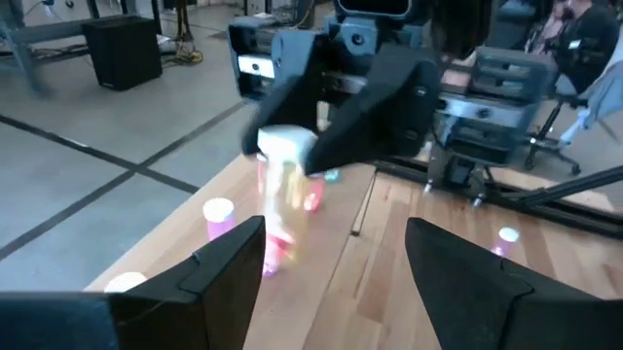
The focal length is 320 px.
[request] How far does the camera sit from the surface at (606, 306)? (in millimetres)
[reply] 44 mm
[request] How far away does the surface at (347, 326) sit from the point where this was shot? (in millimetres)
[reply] 426 mm
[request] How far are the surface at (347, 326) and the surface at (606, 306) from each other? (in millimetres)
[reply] 424 mm
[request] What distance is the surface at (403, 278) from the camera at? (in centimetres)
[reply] 50.1 cm
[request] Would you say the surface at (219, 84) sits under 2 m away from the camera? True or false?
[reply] false
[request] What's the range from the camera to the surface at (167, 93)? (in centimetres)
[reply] 302.4 cm
